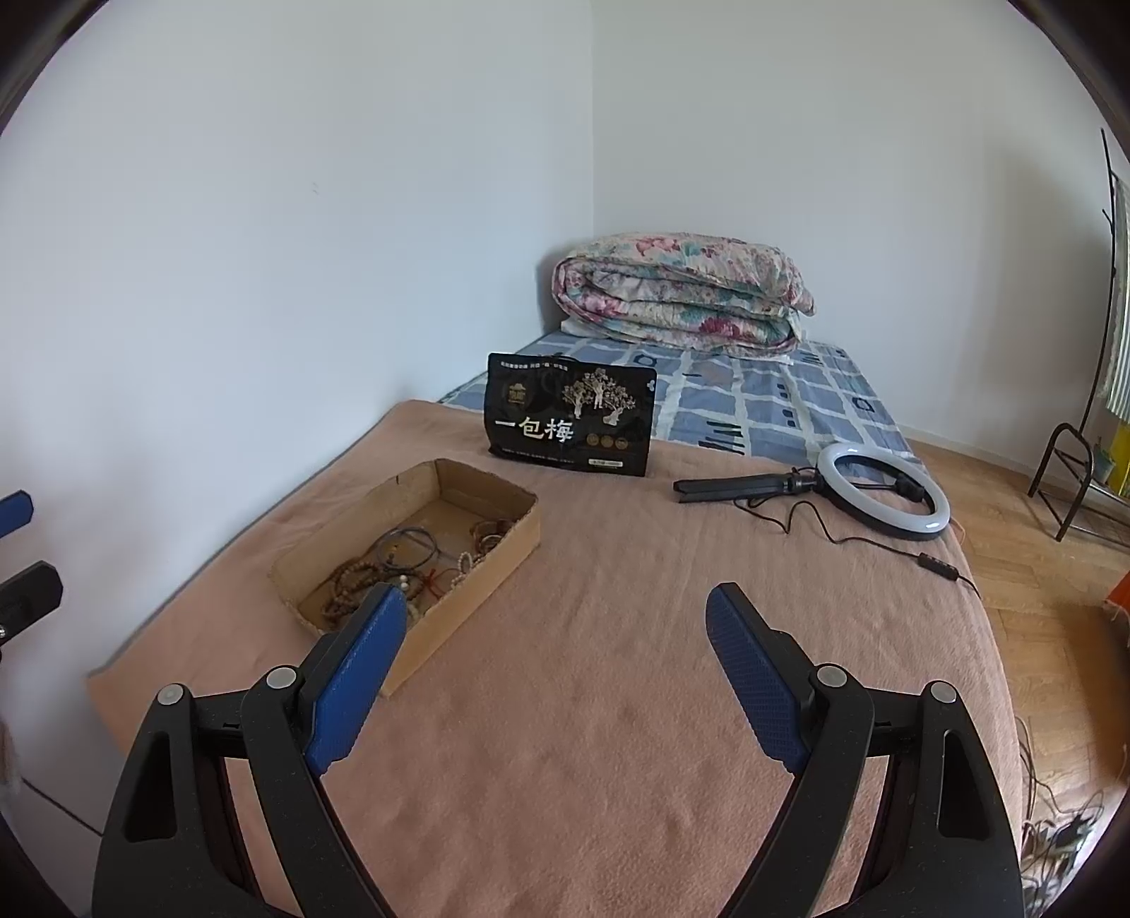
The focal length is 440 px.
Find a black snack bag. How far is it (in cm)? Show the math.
Pixel: (571, 415)
Edge pixels: (483, 404), (652, 423)
Apparent span = √((652 - 483)² + (423 - 404)²) = 170 px
True span ≈ 23.4 cm
Distance = focal length · true span / apparent span = 440 · 23.4 / 170 = 60.6 cm
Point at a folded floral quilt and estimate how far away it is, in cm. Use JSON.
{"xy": [682, 290], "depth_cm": 108.1}
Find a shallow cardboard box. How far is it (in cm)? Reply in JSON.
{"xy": [488, 558], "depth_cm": 38.1}
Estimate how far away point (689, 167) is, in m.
1.233
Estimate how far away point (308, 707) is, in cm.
6.3
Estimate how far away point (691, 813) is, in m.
0.226
